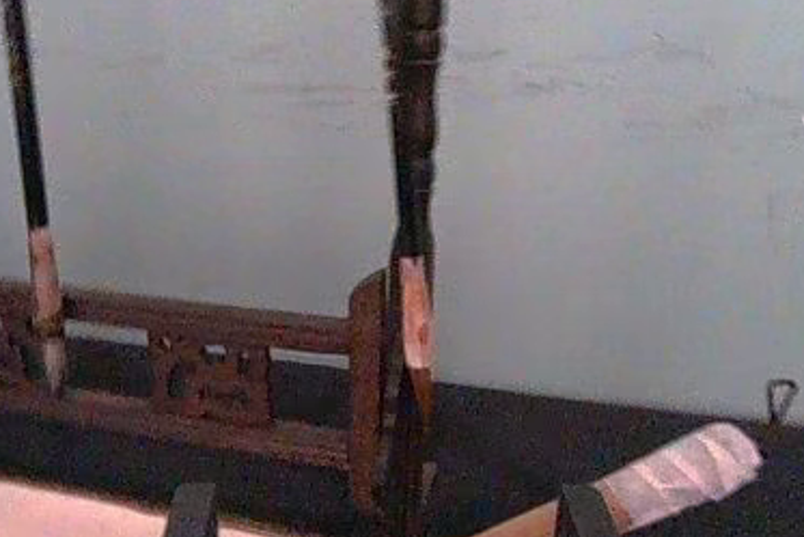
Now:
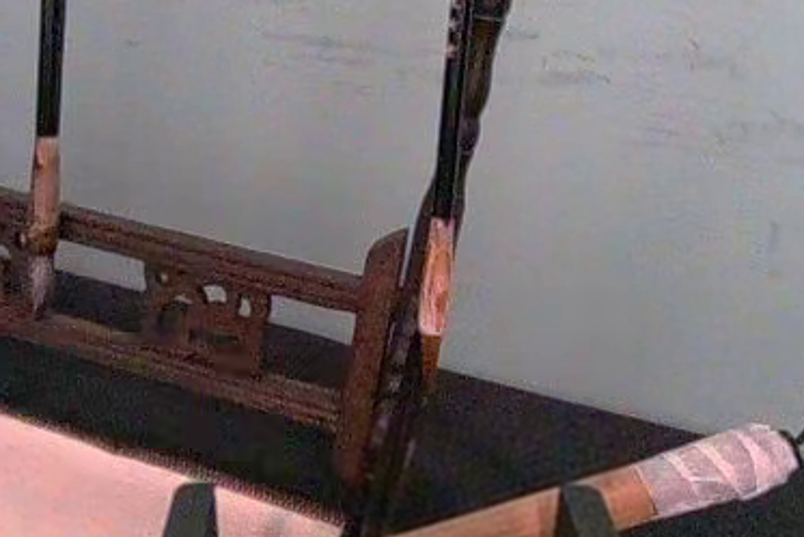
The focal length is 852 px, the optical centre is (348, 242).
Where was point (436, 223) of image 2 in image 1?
[405, 263]
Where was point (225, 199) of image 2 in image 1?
[232, 250]
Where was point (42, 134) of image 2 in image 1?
[33, 227]
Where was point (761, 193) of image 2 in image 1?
[750, 172]
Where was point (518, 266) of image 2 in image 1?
[523, 276]
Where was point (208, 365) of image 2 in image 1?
[220, 421]
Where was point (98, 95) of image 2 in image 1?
[99, 169]
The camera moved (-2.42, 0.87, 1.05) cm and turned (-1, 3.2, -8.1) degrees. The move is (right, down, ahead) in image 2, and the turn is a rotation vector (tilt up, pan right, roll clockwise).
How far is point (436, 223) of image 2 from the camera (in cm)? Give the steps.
Same point in image 1: (405, 263)
Lens distortion: small
Without the rotation = (405, 263) rotated by (1, -3.2, 8.1) degrees = (355, 253)
Parallax in x = 355 − 436 = -81 px
Pixels from centre = 355 − 348 = 7 px
Depth = (focal length × move right − pixels from centre × move ahead) / parallax = (852 × (-2.42) − 7 × 1.05) / (-81) = (-2061.84 − 7.35) / (-81) = -2069.19 / (-81) = 25.5 cm
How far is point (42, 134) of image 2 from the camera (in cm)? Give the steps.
Same point in image 1: (33, 227)
Lens distortion: small
Without the rotation = (33, 227) rotated by (1, -3.2, 8.1) degrees = (-16, 163)
Parallax in x = -16 − 42 = -58 px
Pixels from centre = -16 − 348 = -364 px
Depth = (focal length × move right − pixels from centre × move ahead) / parallax = (852 × (-2.42) − (-364) × 1.05) / (-58) = (-2061.84 − (-382.2)) / (-58) = -1679.64 / (-58) = 29.0 cm
